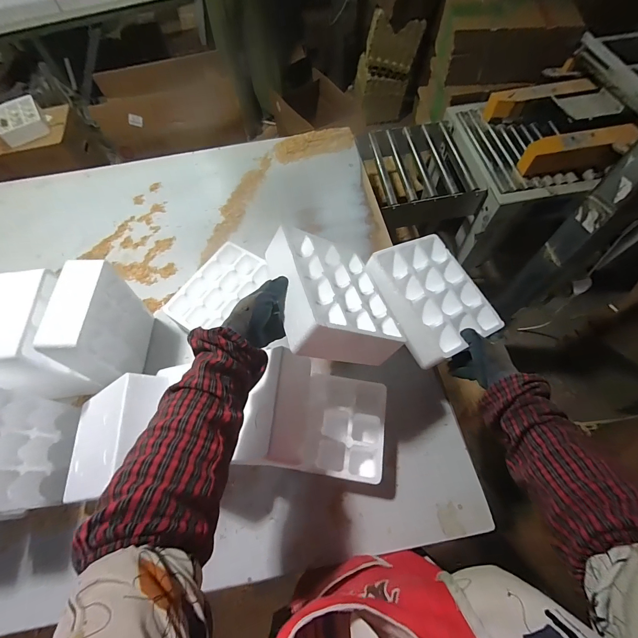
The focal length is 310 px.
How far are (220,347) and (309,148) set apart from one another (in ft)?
3.099

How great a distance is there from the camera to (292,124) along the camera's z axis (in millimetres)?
1880

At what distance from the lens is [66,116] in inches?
62.94

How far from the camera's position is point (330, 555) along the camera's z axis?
0.571 metres

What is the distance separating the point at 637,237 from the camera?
1.325 m

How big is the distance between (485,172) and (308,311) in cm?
103.8

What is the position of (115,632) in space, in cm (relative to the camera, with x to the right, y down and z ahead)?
(-12.7, 19.6, 19.6)

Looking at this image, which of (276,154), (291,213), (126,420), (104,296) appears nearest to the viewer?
(126,420)

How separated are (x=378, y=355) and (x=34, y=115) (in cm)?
198.8

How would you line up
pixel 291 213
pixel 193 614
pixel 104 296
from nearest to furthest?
pixel 193 614
pixel 104 296
pixel 291 213

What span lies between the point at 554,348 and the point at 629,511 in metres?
1.481

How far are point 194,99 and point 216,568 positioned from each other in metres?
1.820

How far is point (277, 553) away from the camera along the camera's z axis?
57.2cm

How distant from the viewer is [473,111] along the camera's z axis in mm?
1248

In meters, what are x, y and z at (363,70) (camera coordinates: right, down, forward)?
(0.310, -1.742, 2.199)

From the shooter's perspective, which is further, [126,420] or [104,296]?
[104,296]

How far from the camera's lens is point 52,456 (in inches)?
23.99

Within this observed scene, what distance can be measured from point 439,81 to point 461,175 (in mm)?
507

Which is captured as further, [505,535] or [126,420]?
[505,535]

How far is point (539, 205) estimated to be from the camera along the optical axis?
1.071 m

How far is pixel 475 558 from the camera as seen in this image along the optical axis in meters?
1.063

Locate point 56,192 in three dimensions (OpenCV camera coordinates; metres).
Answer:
(-0.875, -0.422, 1.045)

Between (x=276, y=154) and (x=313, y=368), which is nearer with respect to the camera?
(x=313, y=368)
